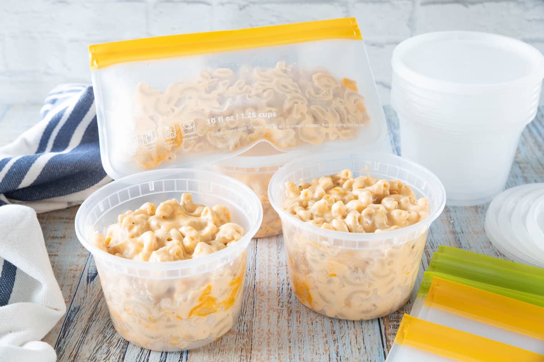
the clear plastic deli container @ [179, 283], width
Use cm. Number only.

11.0

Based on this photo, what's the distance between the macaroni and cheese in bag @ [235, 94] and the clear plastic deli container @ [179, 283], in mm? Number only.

161

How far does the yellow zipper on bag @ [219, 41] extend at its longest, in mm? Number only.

193

